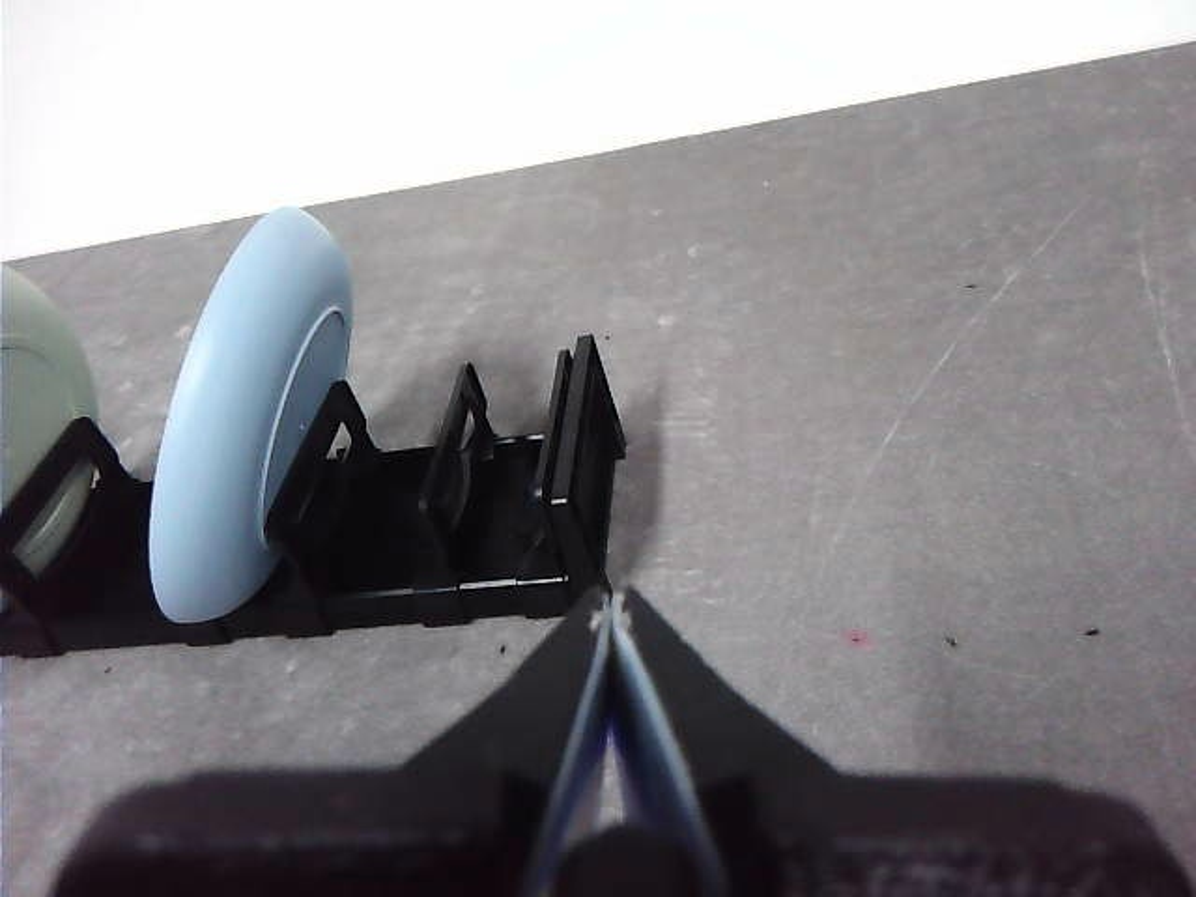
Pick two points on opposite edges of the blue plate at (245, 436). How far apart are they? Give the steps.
Physical size ≈ 18.5 cm
Opposite edges: (172, 621), (317, 221)
Apparent size = sqrt((317 - 172)^2 + (621 - 221)^2) = 425 px
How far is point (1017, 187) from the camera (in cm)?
57.4
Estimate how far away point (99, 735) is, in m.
0.408
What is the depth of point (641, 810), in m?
0.101
